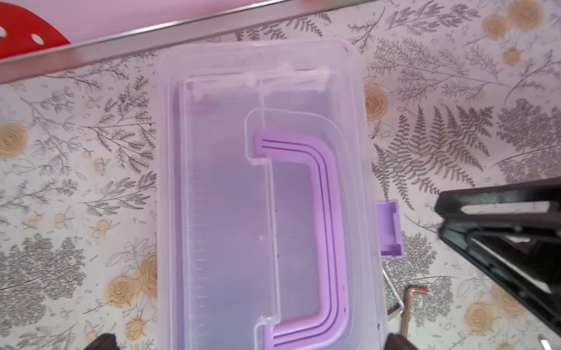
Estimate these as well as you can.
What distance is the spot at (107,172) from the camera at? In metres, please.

0.288 m

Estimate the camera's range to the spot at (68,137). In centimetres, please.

29.0 cm

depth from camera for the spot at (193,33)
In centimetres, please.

32.9 cm

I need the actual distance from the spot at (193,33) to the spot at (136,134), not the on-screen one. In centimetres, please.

13.2 cm

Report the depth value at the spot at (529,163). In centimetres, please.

33.5 cm

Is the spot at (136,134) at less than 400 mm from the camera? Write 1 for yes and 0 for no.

1

